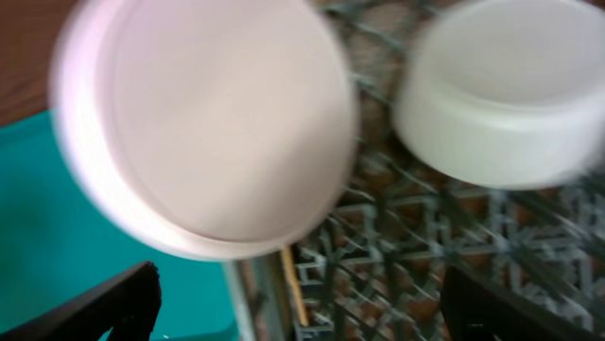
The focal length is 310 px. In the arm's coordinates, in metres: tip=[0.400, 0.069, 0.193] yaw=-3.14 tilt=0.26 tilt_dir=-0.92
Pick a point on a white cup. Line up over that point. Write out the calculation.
White cup: pixel (498, 117)
Spot straight below the gripper: (328, 183)
Gap right in the picture ≈ 0.086 m
Gap up in the picture ≈ 0.048 m
Picture right, in the arm's axes = (cos(yaw), sin(yaw)) = (cos(-3.14), sin(-3.14)) = (-1.000, -0.002)
Picture up, in the arm's axes = (-sin(yaw), cos(yaw)) = (0.002, -1.000)
Move = gap right · picture right + gap up · picture up = 0.086 · (-1.000, -0.002) + 0.048 · (0.002, -1.000) = (-0.086, -0.048) m
Goal = tip + move = (0.400, 0.069) + (-0.086, -0.048) = (0.314, 0.021) m
Length of the move = √((-0.086)² + (-0.048)²) = 0.098 m
Lined up already (within 0.02 m)? 0.098 ≥ 0.02, so no
